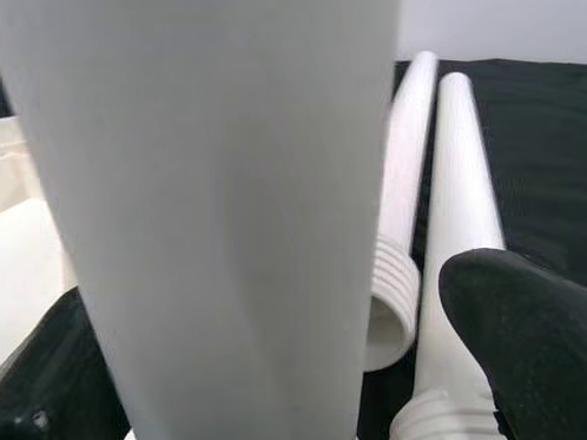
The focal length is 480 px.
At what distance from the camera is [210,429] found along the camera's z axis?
59 mm

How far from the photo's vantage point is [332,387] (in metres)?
0.062

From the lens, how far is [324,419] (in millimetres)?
63

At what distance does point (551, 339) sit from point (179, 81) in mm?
61

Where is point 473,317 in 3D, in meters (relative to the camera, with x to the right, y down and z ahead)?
(0.032, 0.017, 0.087)

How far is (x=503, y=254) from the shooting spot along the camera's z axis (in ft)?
0.298

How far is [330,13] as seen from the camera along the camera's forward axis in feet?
0.133

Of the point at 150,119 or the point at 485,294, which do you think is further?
the point at 485,294

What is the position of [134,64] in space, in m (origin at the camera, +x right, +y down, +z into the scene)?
(-0.013, -0.013, 0.039)

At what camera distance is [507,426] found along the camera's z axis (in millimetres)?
79

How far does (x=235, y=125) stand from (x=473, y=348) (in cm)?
6.6

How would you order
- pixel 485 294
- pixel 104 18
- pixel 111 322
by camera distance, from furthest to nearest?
pixel 485 294 > pixel 111 322 > pixel 104 18

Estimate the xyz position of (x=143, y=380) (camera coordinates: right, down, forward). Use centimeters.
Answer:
(-1.9, 2.1, 6.0)

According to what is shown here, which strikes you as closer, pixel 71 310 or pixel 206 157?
pixel 206 157

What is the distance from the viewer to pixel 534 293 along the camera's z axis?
0.242 ft

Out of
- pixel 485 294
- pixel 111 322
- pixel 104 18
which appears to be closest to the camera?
pixel 104 18

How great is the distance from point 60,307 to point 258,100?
0.048 m

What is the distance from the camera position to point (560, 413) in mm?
66

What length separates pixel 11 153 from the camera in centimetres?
28.2

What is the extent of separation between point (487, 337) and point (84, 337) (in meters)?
0.064

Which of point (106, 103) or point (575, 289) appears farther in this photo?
point (575, 289)
